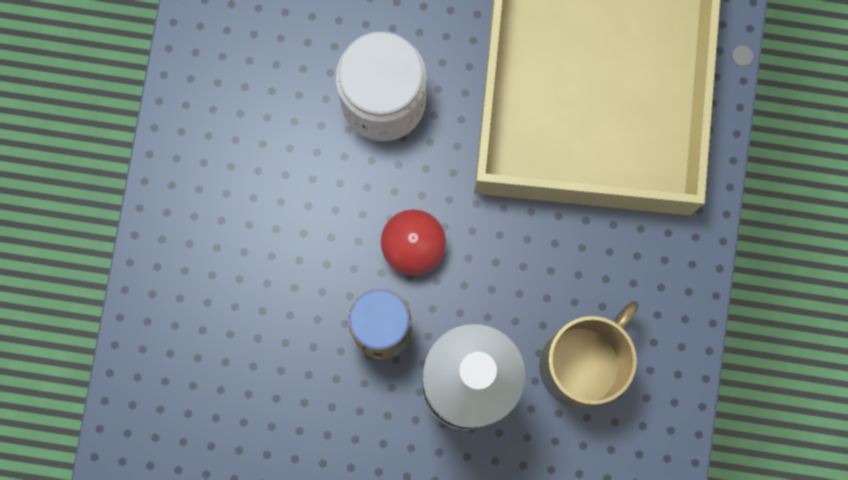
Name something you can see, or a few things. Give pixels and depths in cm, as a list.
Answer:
- coin [742,55]: 156.5 cm
- bottle [472,377]: 120.8 cm

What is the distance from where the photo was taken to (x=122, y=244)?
153.5cm

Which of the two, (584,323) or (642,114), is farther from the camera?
(642,114)

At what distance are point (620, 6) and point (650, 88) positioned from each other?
0.093 meters

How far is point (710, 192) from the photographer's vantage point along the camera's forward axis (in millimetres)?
1546

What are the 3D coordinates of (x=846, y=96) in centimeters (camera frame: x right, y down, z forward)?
(71.1, -24.1, 250.7)

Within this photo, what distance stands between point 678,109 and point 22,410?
4.374 feet

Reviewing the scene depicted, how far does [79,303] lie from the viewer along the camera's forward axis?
2452 millimetres

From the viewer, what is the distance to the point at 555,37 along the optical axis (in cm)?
156.5

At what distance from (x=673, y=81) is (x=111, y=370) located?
0.653 meters

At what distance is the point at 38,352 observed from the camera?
2.440m

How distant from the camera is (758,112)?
2.502 m

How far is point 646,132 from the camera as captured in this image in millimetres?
1552

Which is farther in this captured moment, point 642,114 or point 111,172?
point 111,172

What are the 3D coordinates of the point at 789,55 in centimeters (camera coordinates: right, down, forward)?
(61.7, -31.2, 251.6)

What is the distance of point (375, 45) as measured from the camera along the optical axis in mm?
1443

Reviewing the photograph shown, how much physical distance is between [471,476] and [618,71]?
1.467 feet

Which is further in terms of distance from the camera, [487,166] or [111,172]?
[111,172]
